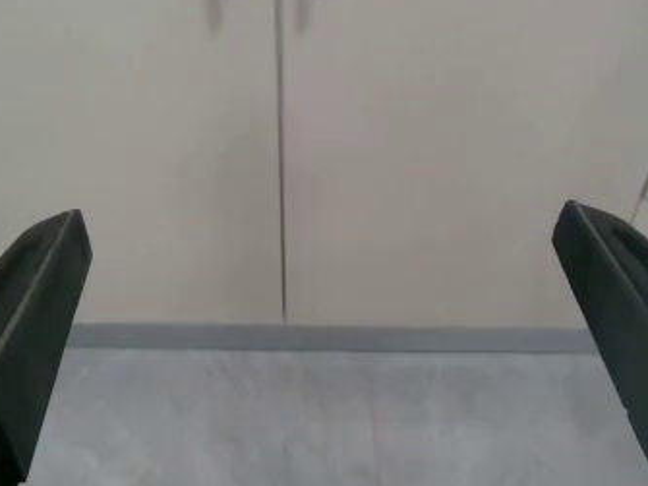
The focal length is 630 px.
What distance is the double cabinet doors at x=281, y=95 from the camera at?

The depth is 631 mm.

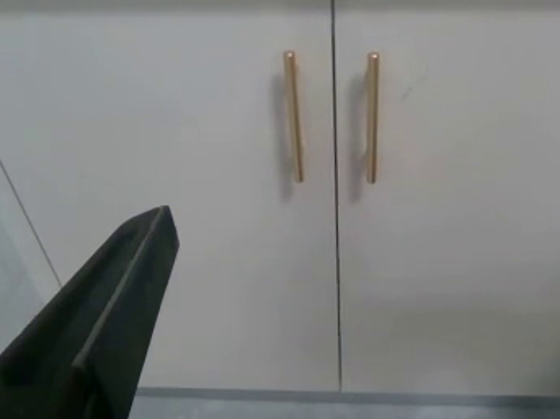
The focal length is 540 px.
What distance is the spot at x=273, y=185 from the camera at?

The depth is 630 mm.

